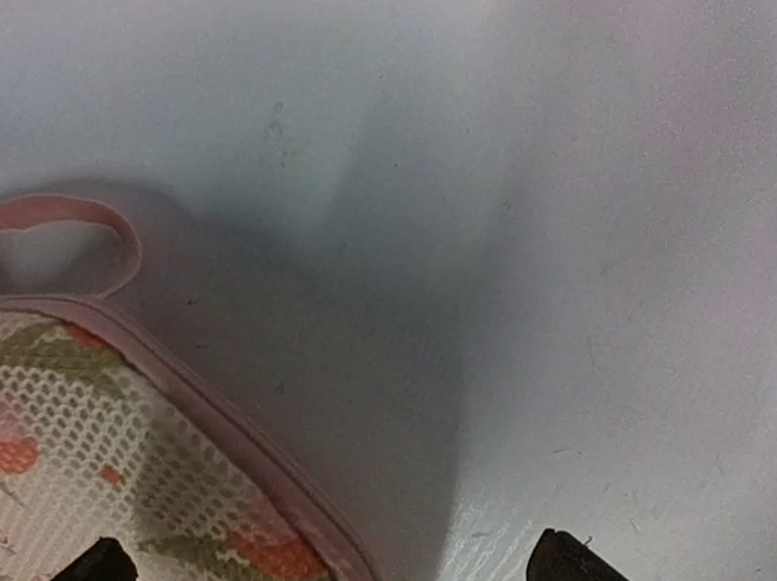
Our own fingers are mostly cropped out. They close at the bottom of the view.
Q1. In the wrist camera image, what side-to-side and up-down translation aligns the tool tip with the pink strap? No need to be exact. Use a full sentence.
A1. Lining the jaws up with the pink strap requires a translation of 5 inches to the left and 2 inches up.

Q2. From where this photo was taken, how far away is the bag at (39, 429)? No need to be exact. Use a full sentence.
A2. The camera is separated from the bag at (39, 429) by 5 inches.

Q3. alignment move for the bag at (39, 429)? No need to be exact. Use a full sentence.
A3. The sideways and vertical offset from the gripper's axis to the bag at (39, 429) is 3 inches to the left and 0 inches up.

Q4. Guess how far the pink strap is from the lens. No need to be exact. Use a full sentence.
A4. The pink strap appears at a camera distance of 7 inches.

